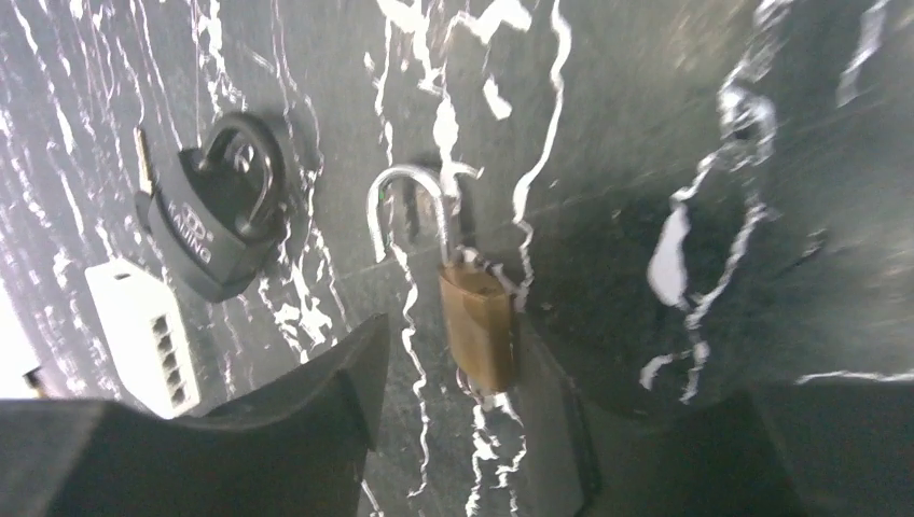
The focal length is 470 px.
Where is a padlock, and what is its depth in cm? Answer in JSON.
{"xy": [210, 218], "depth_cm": 19.1}
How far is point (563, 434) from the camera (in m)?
0.08
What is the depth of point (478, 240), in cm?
15.1
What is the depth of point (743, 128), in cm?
10.1
